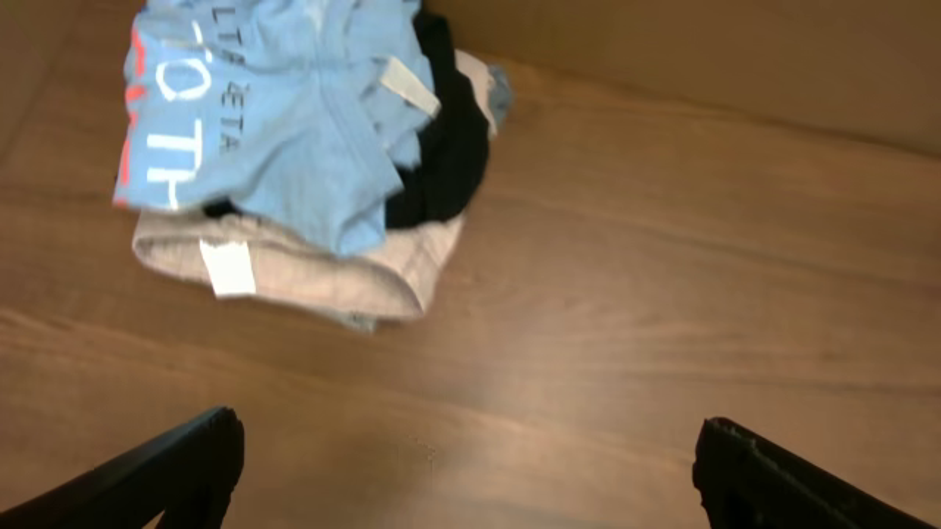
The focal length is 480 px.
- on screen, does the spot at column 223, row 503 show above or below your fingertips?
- Below
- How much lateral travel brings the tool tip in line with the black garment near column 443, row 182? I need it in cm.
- Left by 2 centimeters
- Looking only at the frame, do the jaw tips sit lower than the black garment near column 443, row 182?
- Yes
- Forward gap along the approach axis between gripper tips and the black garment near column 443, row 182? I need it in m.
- About 0.29 meters
